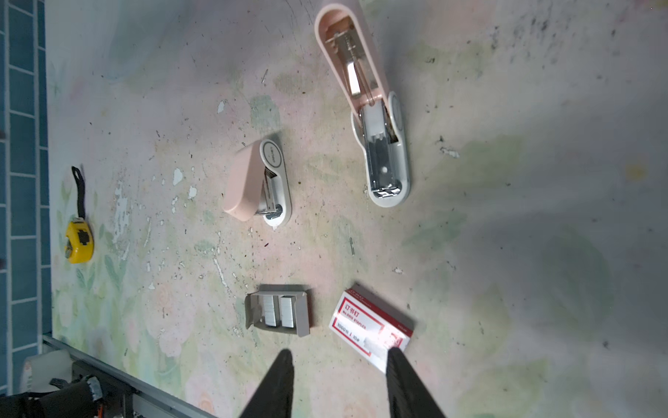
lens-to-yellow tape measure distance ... 40.2 centimetres.
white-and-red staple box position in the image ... (371,324)
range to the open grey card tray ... 19.1 centimetres.
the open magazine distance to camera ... Not in frame.
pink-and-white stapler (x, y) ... (382,156)
